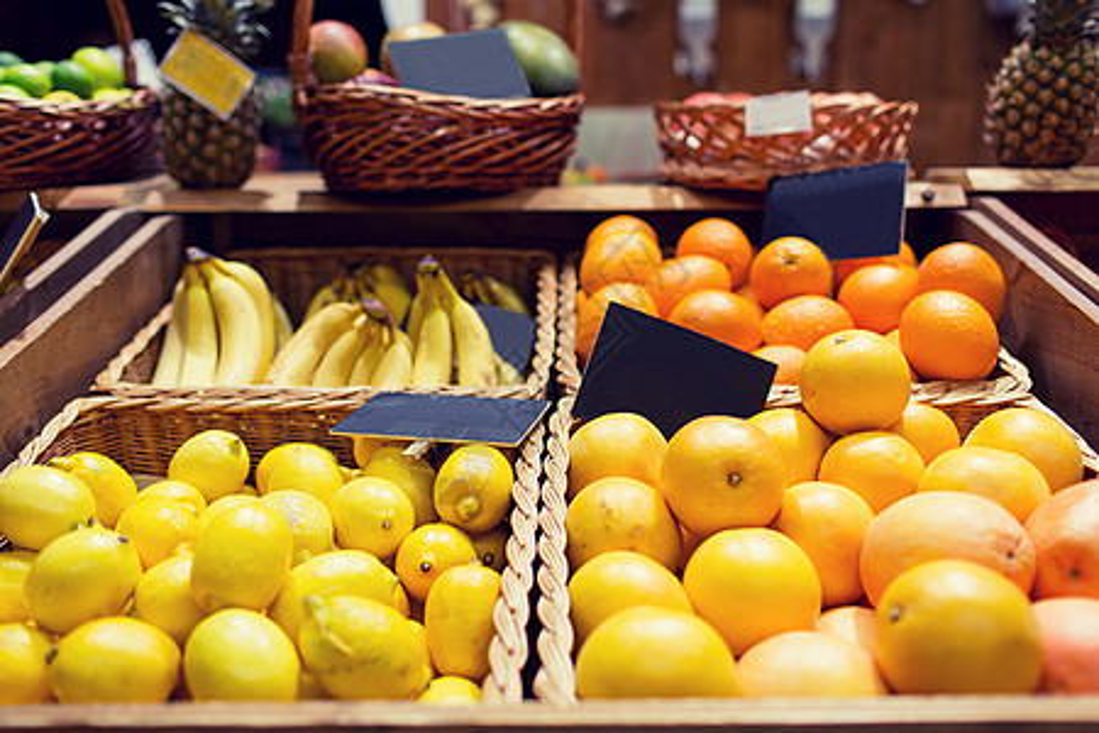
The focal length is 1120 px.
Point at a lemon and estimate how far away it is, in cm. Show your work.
Pixel: (362, 648)
Edge pixels: (304, 624), (428, 680)
Span in the image = √((428 − 304)² + (680 − 624)²) = 136 px
Actual span ≈ 8.1 cm
Distance = focal length × actual span ÷ span in the image = 1120 × 8.1 ÷ 136 = 66.7 cm
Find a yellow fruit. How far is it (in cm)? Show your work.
Pixel: (956, 631)
Edge pixels: (875, 614), (1041, 651)
Span in the image = √((1041 − 875)² + (651 − 614)²) = 170 px
Actual span ≈ 9.4 cm
Distance = focal length × actual span ÷ span in the image = 1120 × 9.4 ÷ 170 = 61.9 cm
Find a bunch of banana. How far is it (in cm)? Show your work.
Pixel: (218, 326)
Edge pixels: (194, 384), (245, 265)
Span in the image = √((245 − 194)² + (384 − 265)²) = 129 px
Actual span ≈ 13.1 cm
Distance = focal length × actual span ÷ span in the image = 1120 × 13.1 ÷ 129 = 113.7 cm
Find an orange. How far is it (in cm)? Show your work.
Pixel: (943, 538)
Edge pixels: (863, 541), (1029, 538)
Span in the image = √((1029 − 863)² + (541 − 538)²) = 166 px
Actual span ≈ 10.4 cm
Distance = focal length × actual span ÷ span in the image = 1120 × 10.4 ÷ 166 = 70.2 cm
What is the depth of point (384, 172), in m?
1.167
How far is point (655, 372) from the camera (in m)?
0.910
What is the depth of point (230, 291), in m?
1.134
